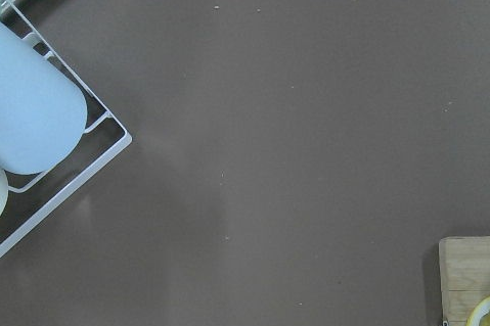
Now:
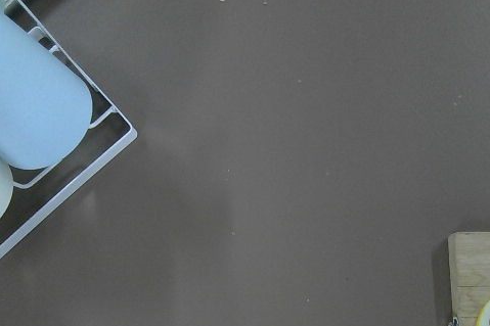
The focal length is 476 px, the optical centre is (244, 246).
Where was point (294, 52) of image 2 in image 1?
[287, 59]
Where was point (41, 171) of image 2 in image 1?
[36, 175]
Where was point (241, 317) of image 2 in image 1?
[235, 320]
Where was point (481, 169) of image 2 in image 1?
[471, 174]
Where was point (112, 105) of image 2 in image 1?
[106, 111]
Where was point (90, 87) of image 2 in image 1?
[85, 92]
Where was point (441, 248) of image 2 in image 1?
[431, 253]
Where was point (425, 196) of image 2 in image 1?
[415, 201]
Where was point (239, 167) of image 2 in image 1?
[233, 171]
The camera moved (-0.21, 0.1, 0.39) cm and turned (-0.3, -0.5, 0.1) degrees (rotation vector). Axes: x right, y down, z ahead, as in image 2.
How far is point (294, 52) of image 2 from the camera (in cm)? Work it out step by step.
In image 1: (287, 59)
Lens distortion: small
With the camera's turn undone = (287, 59) rotated by (0.3, 0.5, -0.1) degrees = (291, 56)
Parallax in y = 56 − 52 = 4 px, too small to triangulate
Depth by eye ≈ 39.6 cm
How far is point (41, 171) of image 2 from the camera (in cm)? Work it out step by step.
In image 1: (36, 175)
Lens distortion: small
With the camera's turn undone = (36, 175) rotated by (0.3, 0.5, -0.1) degrees = (41, 173)
Parallax in y = 173 − 171 = 2 px, too small to triangulate
Depth by eye ≈ 39.6 cm
